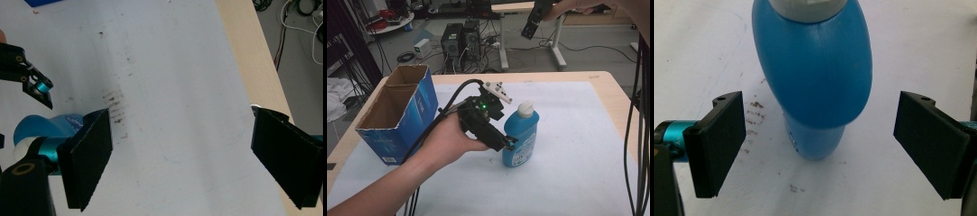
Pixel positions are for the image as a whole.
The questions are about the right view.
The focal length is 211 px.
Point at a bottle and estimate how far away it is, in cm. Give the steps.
Position in the image: (813, 66)
Endpoints: (766, 77), (871, 51)
Apparent size = sqrt((871 - 766)**2 + (77 - 51)**2) = 108 px
Real size ~ 4.8 cm
Depth = focal length * real size / apparent size = 211 * 4.8 / 108 = 9.4 cm
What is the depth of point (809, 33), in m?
0.084
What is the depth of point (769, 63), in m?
0.093
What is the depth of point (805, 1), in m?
0.075
